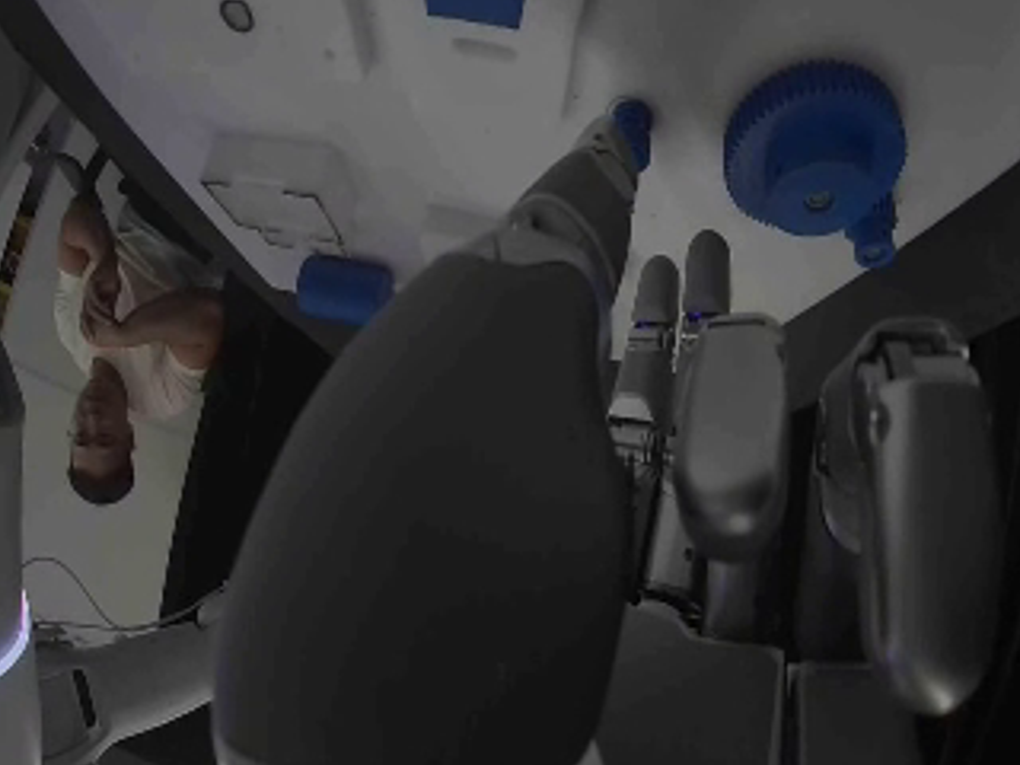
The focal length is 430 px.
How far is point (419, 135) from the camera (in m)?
0.159
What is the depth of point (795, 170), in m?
0.112
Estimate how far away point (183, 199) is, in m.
0.222
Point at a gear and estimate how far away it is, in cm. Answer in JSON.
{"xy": [814, 145], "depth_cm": 10.8}
